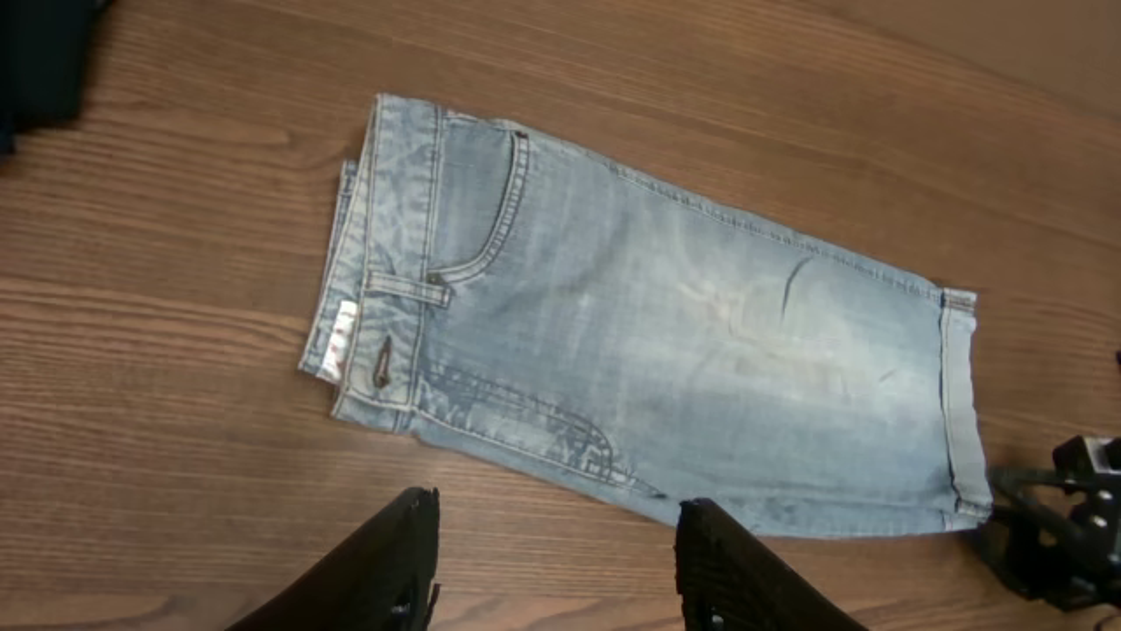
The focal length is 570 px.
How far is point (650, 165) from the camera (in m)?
0.460
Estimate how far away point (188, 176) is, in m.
0.350
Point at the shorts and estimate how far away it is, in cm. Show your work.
Position in the image: (582, 325)
Edges: (614, 504), (710, 200)
Apparent size = √((710 - 614)² + (504 - 200)²) = 319 px
Real size ≈ 23.3 cm
Distance = focal length × real size / apparent size = 570 × 23.3 / 319 = 41.6 cm
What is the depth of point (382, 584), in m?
0.069
